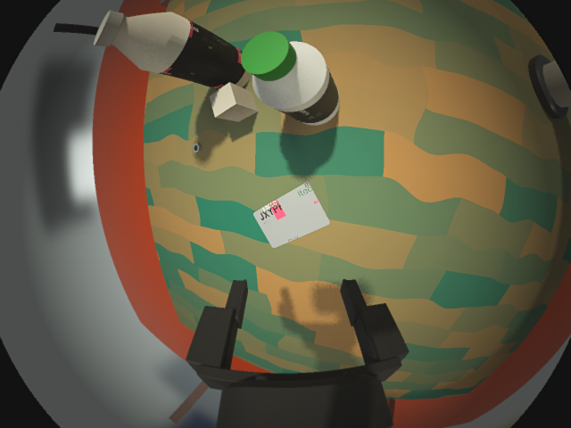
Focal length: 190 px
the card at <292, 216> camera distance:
23.0cm
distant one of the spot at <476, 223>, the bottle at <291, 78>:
the spot at <476, 223>
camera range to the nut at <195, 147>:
25.5cm
